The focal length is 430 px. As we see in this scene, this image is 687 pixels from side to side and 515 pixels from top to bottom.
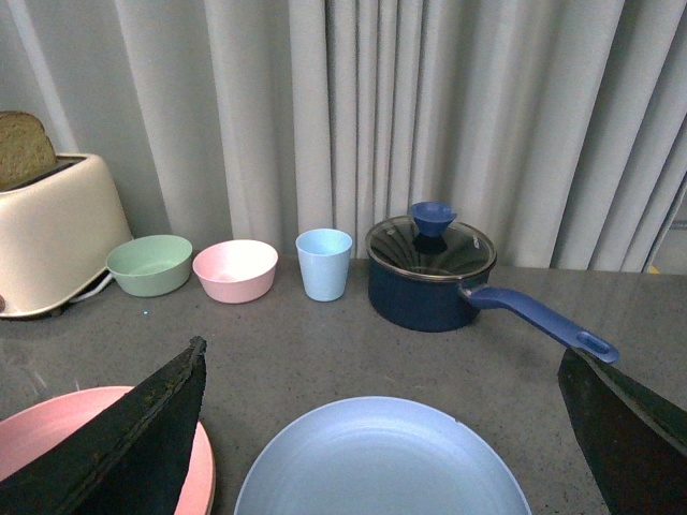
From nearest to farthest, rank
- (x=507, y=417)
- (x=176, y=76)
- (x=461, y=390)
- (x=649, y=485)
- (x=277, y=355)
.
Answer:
(x=649, y=485) → (x=507, y=417) → (x=461, y=390) → (x=277, y=355) → (x=176, y=76)

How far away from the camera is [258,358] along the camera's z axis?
495 millimetres

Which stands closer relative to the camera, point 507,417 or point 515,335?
point 507,417

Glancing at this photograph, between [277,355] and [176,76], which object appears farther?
[176,76]

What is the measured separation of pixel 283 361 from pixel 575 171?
1.620 ft

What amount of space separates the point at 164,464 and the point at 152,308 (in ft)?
1.782

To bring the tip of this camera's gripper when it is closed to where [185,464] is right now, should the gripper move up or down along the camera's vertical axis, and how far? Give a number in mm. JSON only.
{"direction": "down", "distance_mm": 20}

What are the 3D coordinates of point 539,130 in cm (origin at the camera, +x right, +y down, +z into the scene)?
(27.8, -18.9, 60.4)

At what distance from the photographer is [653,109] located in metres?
0.545

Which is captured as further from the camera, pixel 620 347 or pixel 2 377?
pixel 620 347

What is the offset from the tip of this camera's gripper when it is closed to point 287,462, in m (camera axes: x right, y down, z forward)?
(-0.056, 0.147, 0.260)

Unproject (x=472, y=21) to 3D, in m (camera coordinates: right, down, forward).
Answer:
(0.164, -0.306, 0.539)

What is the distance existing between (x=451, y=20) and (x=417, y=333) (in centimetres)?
38.9

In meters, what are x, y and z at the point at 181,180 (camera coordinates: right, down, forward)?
(-0.247, -0.125, 0.650)

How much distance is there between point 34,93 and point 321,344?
0.539 metres

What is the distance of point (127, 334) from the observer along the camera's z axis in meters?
0.529

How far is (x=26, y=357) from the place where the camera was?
1.620ft

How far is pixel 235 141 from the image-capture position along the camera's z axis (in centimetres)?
59.2

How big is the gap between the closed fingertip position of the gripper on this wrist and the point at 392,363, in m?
0.404

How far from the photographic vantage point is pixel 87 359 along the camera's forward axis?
0.490 meters

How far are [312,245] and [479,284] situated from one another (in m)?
0.236

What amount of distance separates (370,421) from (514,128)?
451 millimetres

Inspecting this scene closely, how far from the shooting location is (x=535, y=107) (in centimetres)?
59.7

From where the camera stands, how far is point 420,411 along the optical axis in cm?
40.2

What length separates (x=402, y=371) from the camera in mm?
479

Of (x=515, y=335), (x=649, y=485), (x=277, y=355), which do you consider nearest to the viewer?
(x=649, y=485)

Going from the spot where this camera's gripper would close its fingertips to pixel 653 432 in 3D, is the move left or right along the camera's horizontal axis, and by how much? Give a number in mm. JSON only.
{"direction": "right", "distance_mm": 46}
